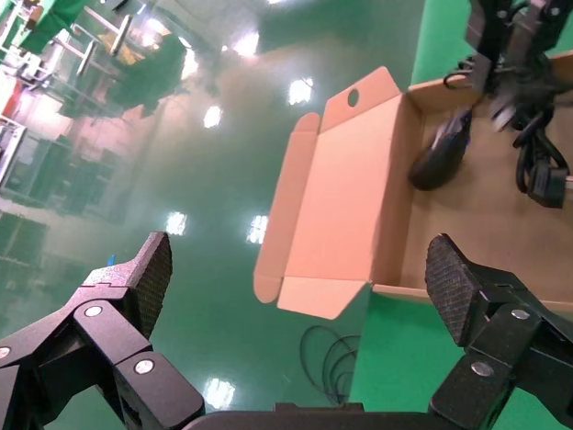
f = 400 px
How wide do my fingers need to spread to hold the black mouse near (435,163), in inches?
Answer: about 1.4 inches
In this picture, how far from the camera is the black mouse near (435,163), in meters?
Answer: about 0.435 meters
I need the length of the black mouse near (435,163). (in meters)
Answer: about 0.094 meters
